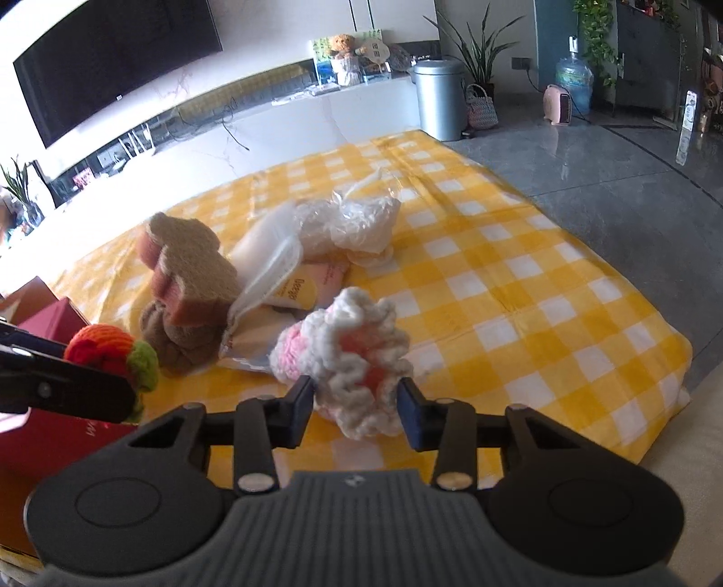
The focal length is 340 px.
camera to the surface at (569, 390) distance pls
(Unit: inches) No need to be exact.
Approximately 8 in.

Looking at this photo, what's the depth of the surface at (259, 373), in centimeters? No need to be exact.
About 27 cm.

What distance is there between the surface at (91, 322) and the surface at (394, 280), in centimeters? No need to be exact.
About 40 cm, straight-line.

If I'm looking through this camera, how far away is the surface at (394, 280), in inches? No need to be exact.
12 in.

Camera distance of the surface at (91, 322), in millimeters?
It's 354 mm away.

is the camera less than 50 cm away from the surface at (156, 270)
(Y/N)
Y

